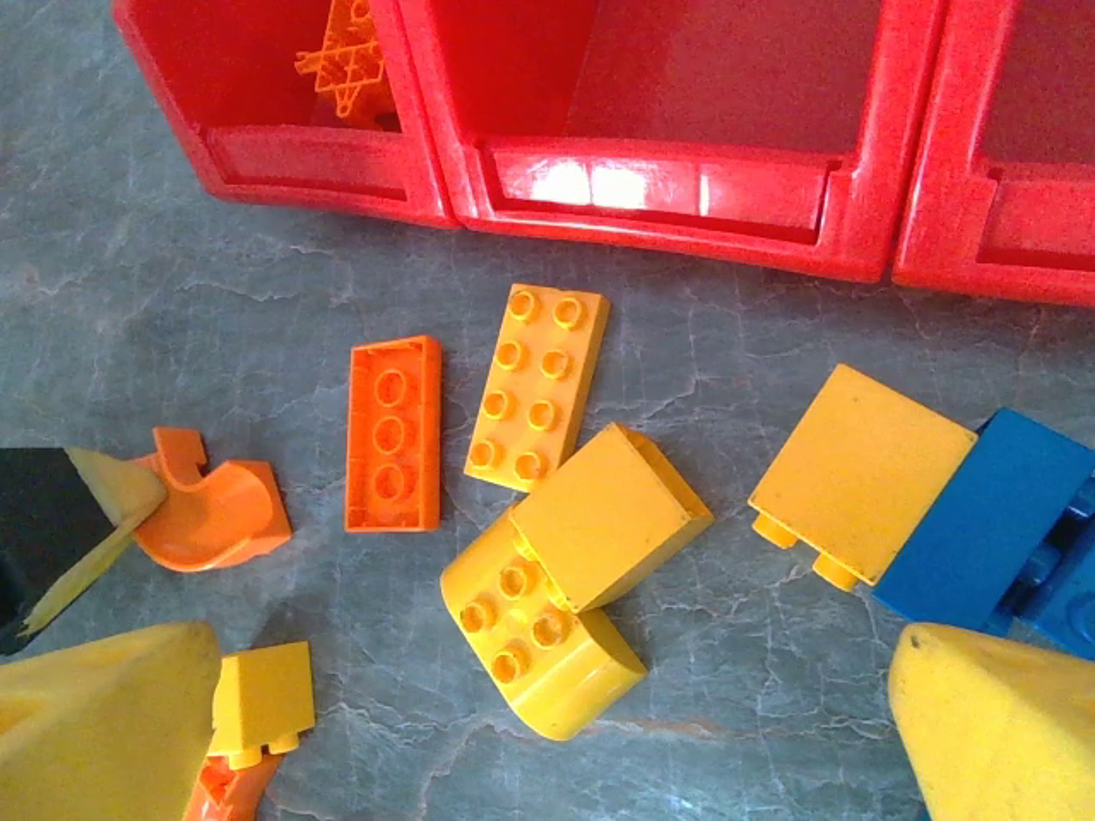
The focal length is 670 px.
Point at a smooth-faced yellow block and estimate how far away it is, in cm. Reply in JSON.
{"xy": [868, 457], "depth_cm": 14.5}
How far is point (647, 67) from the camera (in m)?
0.22
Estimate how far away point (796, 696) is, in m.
0.17
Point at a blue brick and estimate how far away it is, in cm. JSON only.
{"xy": [976, 560], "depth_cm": 13.3}
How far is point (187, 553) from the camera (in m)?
0.25
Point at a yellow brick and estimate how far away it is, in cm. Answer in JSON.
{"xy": [553, 329], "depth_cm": 20.7}
